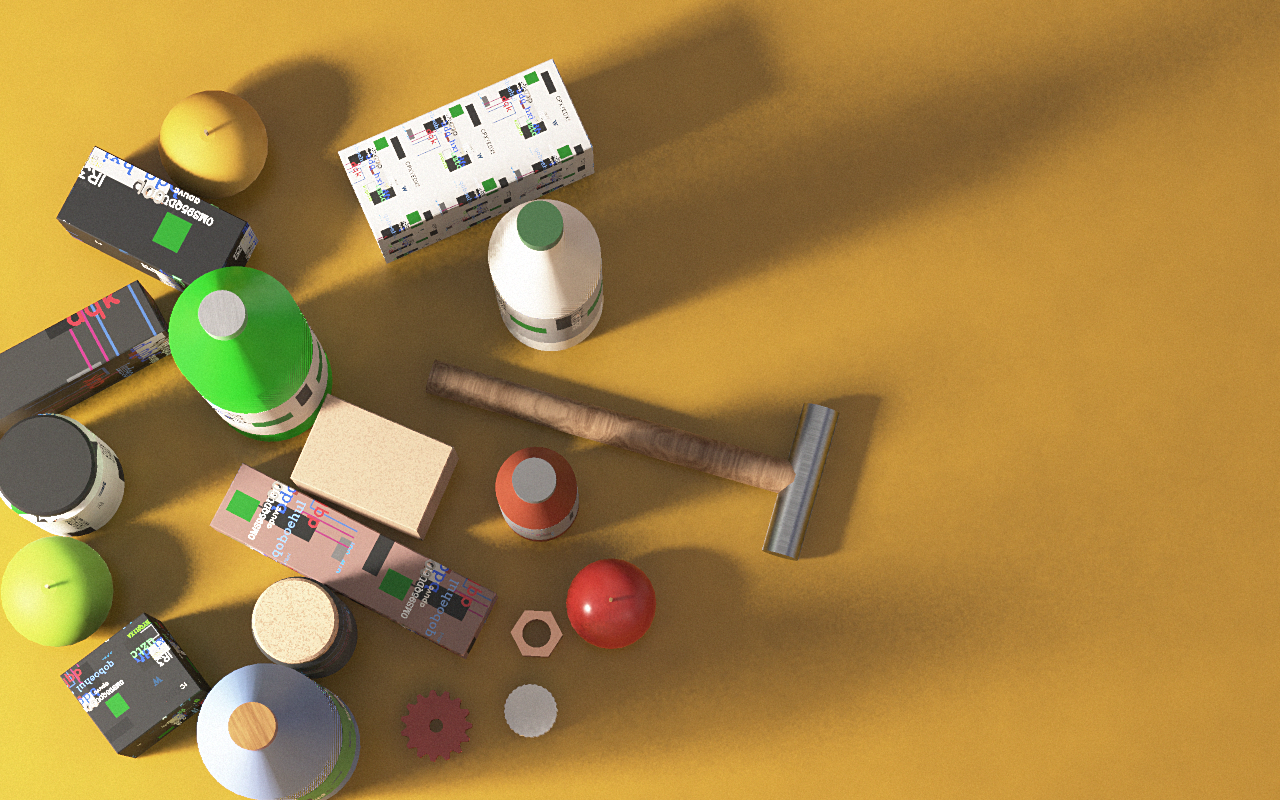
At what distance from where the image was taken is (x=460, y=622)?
2505 mm

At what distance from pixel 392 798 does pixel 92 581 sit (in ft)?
0.862

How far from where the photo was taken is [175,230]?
2.503 metres

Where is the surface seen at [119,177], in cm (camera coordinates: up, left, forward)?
(15.7, 36.7, 250.9)

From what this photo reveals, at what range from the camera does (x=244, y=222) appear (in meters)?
2.504

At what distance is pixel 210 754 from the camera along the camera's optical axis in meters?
2.285

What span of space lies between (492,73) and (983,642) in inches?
21.48

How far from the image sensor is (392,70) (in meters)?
2.597

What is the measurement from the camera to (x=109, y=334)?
2483 mm

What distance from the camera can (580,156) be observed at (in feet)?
8.225

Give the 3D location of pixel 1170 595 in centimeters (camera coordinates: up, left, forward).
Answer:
(-14.0, -38.0, 254.6)

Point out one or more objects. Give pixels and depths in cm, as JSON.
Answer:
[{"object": "jar", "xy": [304, 627], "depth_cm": 239.2}]

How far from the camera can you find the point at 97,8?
102.48 inches

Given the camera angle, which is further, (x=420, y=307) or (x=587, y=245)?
(x=420, y=307)

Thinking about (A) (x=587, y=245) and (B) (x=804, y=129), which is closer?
(A) (x=587, y=245)

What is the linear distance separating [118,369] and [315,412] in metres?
0.143

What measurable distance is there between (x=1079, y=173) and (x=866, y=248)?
0.542 ft
